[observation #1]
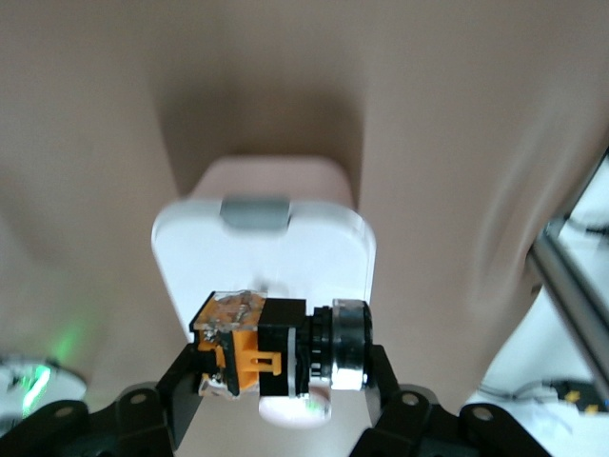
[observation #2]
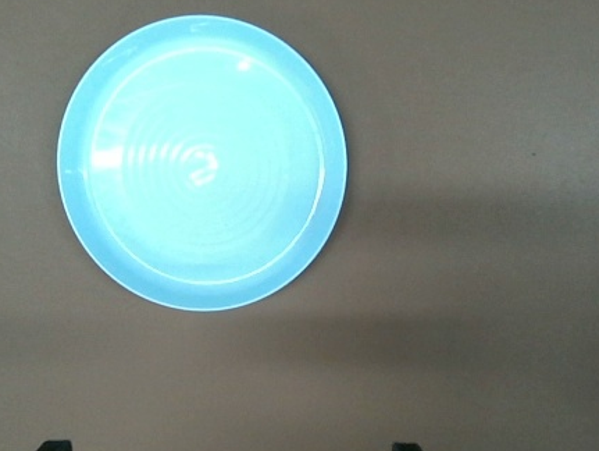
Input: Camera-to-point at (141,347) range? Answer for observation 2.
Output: Roughly 14.5 inches
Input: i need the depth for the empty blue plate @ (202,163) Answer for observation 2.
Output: Roughly 14.1 inches
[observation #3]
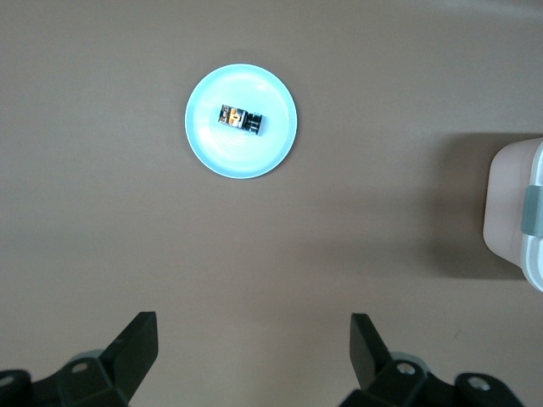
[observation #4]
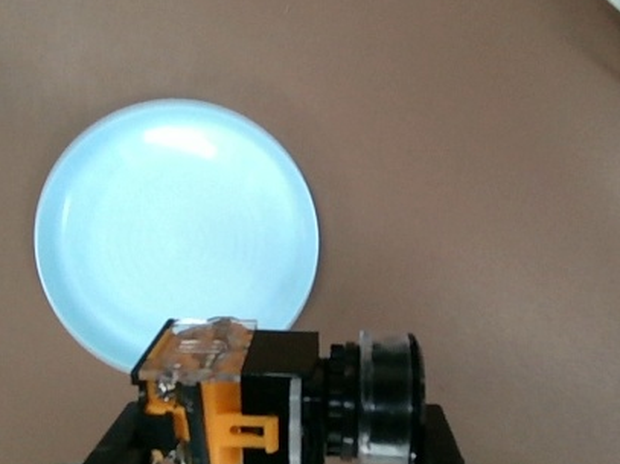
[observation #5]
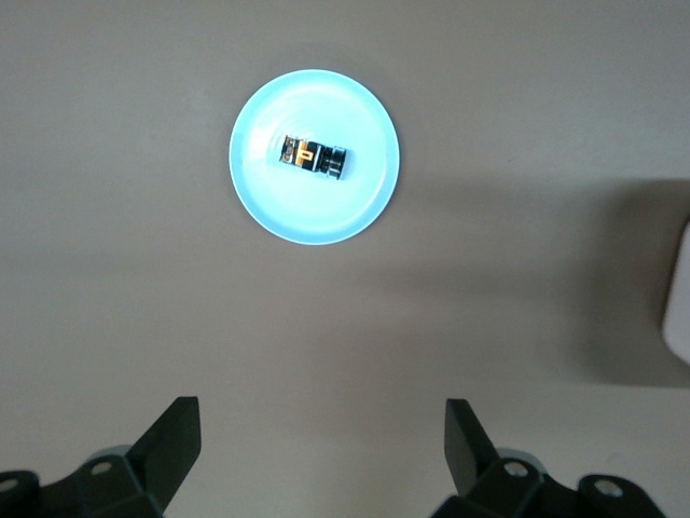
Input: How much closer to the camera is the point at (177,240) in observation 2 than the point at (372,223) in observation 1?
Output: 7.4 inches
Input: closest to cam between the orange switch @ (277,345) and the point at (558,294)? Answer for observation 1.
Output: The orange switch @ (277,345)
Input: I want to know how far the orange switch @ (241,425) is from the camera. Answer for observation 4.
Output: Roughly 5.3 inches
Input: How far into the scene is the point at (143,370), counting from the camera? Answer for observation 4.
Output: Roughly 5.3 inches
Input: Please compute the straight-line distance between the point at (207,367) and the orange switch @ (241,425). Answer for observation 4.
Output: Roughly 0.6 inches
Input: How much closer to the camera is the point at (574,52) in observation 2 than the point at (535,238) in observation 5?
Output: 4.8 inches
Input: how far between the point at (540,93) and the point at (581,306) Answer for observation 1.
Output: Roughly 10.1 inches
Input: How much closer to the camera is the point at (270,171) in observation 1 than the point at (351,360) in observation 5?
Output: 3.6 inches
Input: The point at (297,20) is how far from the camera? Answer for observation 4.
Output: Roughly 16.0 inches
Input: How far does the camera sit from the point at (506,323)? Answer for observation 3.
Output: Roughly 23.6 inches
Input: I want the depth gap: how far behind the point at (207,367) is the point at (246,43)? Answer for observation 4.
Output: Roughly 10.6 inches
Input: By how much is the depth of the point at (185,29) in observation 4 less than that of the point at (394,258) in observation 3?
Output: 7.4 inches
